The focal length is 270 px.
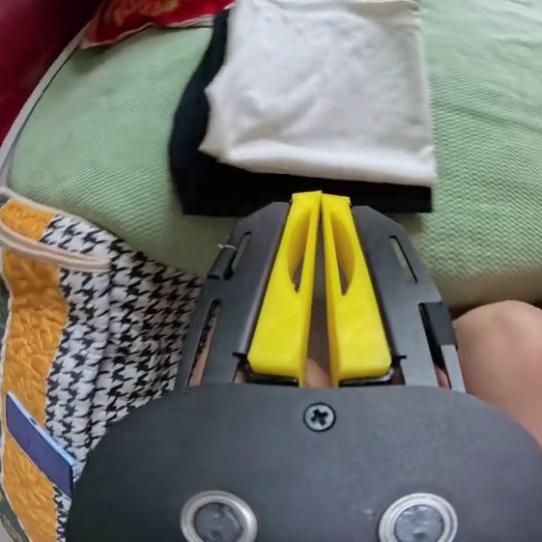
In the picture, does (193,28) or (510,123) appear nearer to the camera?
(510,123)

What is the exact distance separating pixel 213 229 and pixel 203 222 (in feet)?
0.055

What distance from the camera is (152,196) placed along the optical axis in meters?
0.376

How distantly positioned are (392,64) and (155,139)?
38.5 cm

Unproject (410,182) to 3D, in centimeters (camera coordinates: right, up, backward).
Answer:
(16.5, 10.3, -28.2)

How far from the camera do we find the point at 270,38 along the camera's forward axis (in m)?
0.288

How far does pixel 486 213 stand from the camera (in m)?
0.297

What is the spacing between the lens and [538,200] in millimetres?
271

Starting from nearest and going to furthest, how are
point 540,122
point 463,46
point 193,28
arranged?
point 540,122
point 463,46
point 193,28

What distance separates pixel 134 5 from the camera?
441 millimetres

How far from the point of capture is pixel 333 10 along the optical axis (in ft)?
0.925

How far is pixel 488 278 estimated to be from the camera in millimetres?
303

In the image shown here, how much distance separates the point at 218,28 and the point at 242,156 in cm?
27.8

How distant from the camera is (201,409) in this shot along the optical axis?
59 mm

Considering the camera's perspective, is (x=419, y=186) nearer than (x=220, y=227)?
Yes

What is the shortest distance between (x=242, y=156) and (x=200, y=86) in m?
0.125

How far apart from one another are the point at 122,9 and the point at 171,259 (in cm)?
71.1

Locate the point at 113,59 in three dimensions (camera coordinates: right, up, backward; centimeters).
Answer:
(-42.2, 47.6, -48.0)

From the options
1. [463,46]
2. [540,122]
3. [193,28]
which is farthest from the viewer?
[193,28]

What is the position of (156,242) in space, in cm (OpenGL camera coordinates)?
(-17.0, 3.5, -38.8)

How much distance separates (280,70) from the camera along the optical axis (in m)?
0.283

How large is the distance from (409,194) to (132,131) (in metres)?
0.453

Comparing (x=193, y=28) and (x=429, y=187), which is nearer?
(x=429, y=187)
